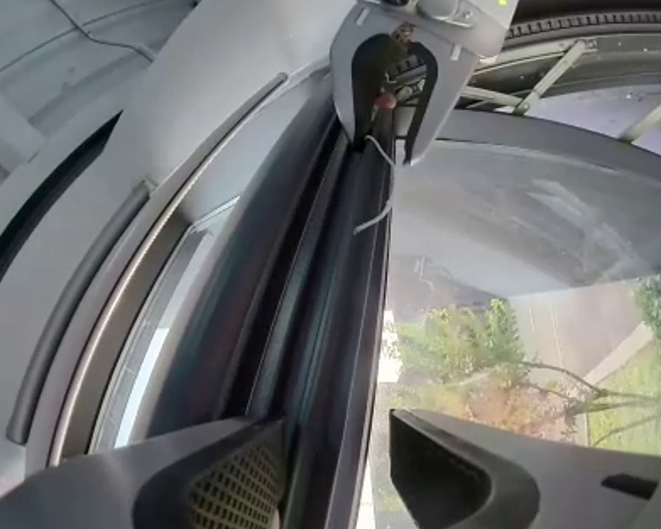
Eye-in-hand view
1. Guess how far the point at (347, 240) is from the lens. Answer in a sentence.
I'd say 13.4 centimeters.
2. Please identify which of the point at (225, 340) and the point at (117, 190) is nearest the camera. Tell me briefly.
the point at (225, 340)
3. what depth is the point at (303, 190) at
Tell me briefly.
Somewhere near 15.1 centimeters.
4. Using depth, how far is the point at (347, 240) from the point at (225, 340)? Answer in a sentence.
That's roughly 7.7 centimeters.
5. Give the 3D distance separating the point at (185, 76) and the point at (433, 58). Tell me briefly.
Close to 51.2 centimeters.
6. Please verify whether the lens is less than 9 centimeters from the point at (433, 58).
no
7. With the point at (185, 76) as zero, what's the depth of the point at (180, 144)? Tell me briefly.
Looks like 13.7 centimeters.
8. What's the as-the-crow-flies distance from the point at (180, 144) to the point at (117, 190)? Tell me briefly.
approx 25.7 centimeters
